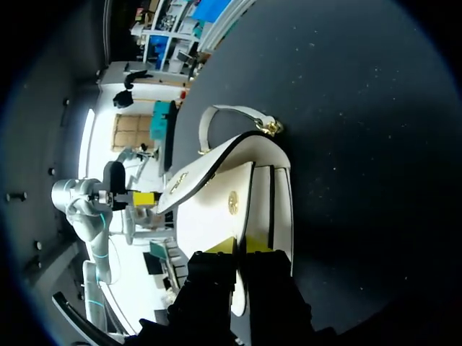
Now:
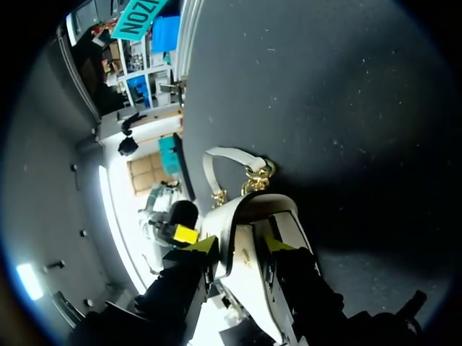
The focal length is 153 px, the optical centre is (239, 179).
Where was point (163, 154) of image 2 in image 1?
[154, 117]
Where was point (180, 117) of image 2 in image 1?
[183, 89]
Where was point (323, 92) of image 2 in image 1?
[340, 81]
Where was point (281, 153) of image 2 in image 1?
[291, 118]
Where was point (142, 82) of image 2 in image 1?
[163, 43]
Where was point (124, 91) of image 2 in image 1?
[143, 45]
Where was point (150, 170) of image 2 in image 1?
[135, 130]
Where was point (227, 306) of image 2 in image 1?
[166, 288]
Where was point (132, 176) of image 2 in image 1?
[116, 130]
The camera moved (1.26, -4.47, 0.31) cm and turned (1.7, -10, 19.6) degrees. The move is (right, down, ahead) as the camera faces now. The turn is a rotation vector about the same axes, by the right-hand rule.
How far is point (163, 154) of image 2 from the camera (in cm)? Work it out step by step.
Match in image 1: (154, 117)
Lens distortion: too large to triangulate
Depth by eye ≈ 133.9 cm
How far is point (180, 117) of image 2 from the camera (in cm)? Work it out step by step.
Match in image 1: (183, 89)
Lens distortion: too large to triangulate
Depth by eye ≈ 322.7 cm
